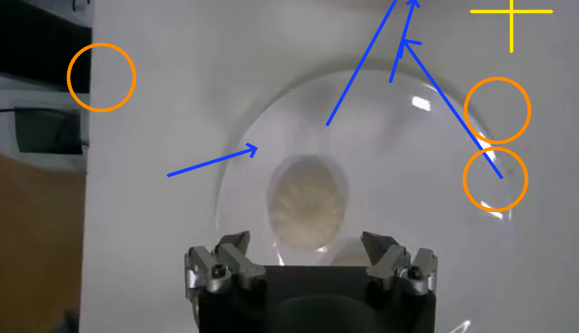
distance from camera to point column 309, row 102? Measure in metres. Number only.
0.310
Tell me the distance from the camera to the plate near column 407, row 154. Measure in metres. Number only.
0.322
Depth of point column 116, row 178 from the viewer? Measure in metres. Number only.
0.307
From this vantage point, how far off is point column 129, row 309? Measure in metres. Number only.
0.310
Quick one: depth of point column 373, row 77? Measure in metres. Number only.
0.315
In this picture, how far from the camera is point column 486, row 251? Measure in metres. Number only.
0.321
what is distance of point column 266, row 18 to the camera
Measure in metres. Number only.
0.313
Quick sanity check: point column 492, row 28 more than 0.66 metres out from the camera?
Nope
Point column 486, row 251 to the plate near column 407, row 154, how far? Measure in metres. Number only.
0.137
